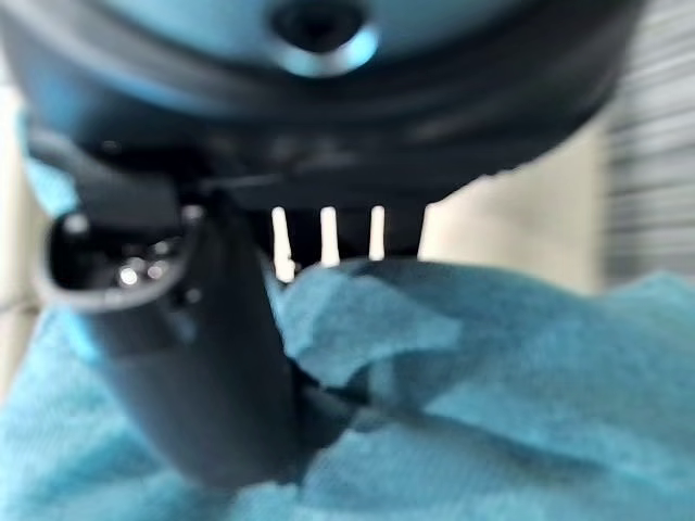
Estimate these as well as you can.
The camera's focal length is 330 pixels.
**Question:** the depth at the surface at 446,383?
**Answer:** 3.5 in

**Question:** I'm trying to tell which is farther from the camera, the surface at 298,206 or the surface at 130,122.
**Answer:** the surface at 298,206

**Question:** Which sits further from the lens, the surface at 376,215 or the surface at 568,48?
**Answer:** the surface at 376,215

